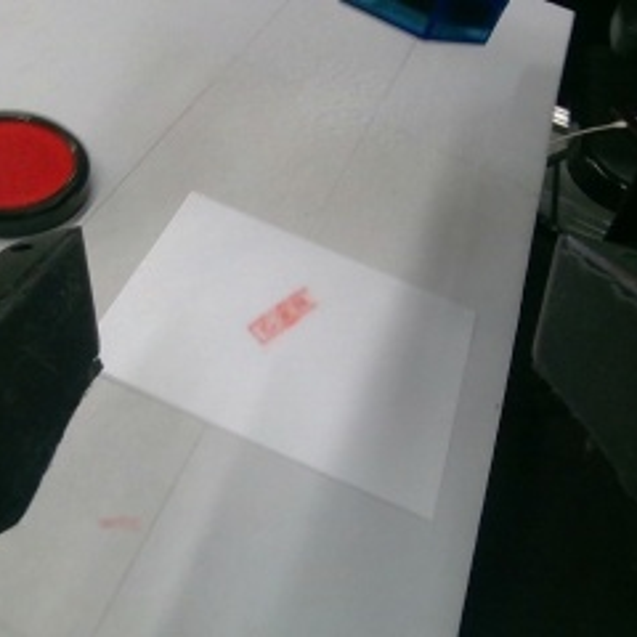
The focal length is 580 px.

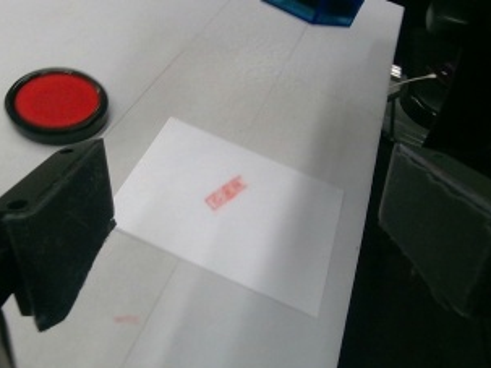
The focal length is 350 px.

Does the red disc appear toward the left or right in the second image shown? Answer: left
